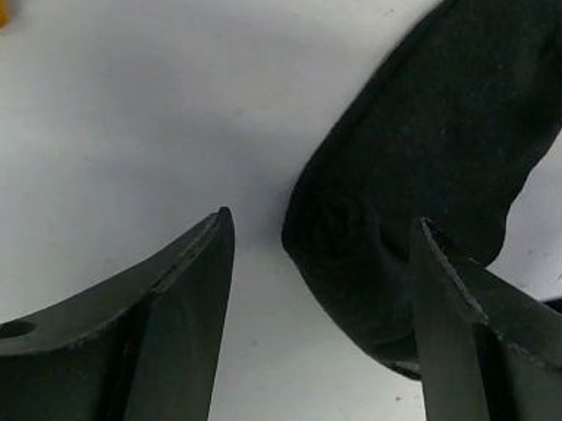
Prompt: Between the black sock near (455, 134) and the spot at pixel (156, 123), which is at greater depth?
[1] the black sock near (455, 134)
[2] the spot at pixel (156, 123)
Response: [1] the black sock near (455, 134)

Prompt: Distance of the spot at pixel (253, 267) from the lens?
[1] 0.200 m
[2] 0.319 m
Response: [1] 0.200 m

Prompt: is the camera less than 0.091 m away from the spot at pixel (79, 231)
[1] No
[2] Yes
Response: [1] No

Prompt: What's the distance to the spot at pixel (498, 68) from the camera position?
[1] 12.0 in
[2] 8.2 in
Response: [2] 8.2 in

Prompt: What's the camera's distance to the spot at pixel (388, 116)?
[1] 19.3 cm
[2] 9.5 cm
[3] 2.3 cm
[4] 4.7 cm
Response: [1] 19.3 cm

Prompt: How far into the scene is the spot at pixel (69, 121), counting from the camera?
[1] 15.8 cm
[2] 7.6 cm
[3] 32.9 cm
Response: [1] 15.8 cm

